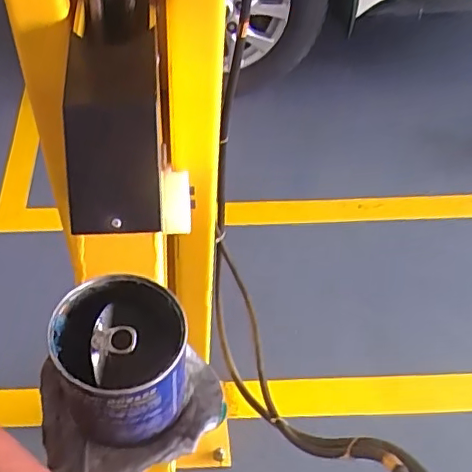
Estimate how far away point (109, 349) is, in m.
0.400
